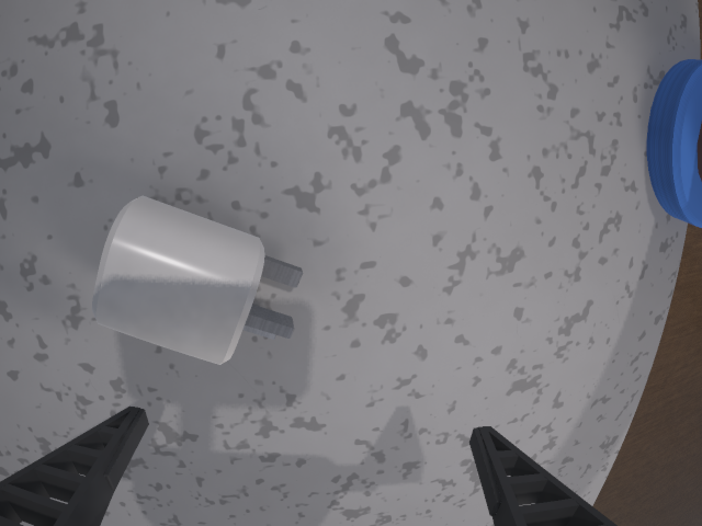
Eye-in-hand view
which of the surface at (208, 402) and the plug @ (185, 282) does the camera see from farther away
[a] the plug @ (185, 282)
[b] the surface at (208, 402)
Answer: b
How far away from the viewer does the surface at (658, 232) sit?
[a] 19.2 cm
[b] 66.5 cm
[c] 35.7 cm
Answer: a
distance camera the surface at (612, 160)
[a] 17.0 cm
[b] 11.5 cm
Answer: a
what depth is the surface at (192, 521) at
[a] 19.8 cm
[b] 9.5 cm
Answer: a
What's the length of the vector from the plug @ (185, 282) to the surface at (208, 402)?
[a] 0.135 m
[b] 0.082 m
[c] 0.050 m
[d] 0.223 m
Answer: b
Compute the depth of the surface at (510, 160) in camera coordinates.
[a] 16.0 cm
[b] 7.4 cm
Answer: a
